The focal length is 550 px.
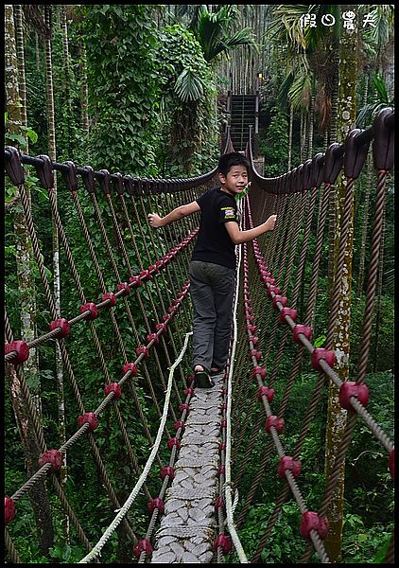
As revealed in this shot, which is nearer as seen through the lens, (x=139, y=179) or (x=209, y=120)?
(x=139, y=179)

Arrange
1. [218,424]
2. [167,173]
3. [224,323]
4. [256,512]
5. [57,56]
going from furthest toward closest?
[57,56] > [167,173] > [256,512] > [224,323] > [218,424]

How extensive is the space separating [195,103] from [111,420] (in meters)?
4.16

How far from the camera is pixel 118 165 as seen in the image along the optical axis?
3816 millimetres

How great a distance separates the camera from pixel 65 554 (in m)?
3.17

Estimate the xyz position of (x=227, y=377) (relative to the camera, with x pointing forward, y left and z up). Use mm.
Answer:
(2416, -123, -412)

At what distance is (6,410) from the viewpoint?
618 centimetres

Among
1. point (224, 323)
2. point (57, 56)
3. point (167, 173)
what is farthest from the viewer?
point (57, 56)

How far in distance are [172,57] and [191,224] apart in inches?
101

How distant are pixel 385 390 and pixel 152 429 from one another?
8.25ft

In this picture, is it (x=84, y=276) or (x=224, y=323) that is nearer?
(x=224, y=323)

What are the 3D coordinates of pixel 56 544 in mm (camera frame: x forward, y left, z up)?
(3740, 981, -1783)

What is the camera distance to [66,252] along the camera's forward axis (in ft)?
4.85

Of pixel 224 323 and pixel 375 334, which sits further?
pixel 375 334

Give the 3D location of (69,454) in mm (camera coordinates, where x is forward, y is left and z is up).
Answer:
(6145, 1462, -1919)

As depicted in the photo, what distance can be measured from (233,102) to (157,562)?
1489cm

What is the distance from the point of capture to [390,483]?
4.54m

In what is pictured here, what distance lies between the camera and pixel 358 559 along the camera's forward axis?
295cm

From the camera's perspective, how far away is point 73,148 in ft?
31.2

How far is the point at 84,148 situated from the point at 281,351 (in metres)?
3.47

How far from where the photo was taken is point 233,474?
422 centimetres

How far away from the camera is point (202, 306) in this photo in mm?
2445

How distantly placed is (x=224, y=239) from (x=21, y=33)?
327 centimetres
